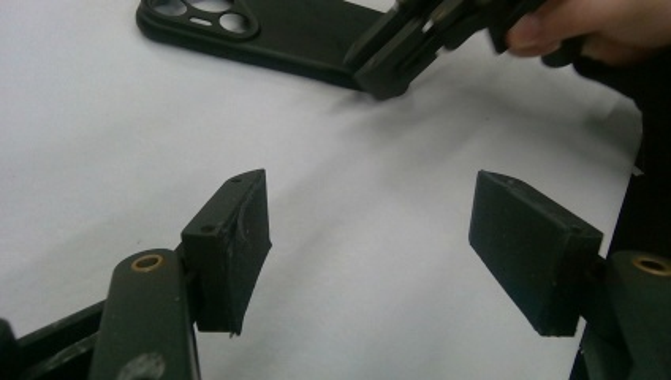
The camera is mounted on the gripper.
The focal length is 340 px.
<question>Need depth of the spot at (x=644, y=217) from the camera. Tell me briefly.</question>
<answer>I'd estimate 25.4 centimetres.</answer>
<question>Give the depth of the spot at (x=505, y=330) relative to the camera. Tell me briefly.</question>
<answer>About 17.4 centimetres.</answer>
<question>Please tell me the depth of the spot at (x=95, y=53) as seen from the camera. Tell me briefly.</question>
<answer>Roughly 17.4 centimetres.</answer>
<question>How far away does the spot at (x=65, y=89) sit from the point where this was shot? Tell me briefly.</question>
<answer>16.0 centimetres.</answer>
